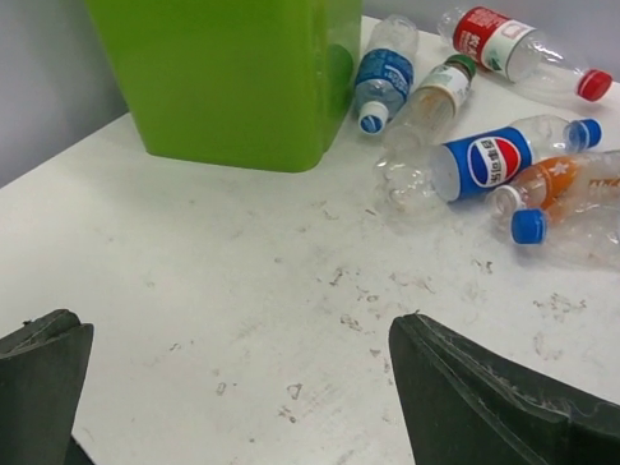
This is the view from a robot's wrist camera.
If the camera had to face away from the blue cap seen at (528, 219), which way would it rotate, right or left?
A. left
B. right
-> A
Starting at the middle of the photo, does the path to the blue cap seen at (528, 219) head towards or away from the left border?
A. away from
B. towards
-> A
